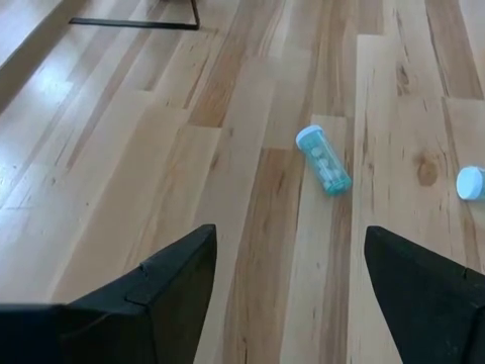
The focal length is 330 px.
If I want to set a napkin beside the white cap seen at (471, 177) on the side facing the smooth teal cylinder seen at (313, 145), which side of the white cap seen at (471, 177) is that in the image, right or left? left
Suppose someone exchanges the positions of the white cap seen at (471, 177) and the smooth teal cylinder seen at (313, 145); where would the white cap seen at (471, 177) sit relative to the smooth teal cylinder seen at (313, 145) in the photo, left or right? left
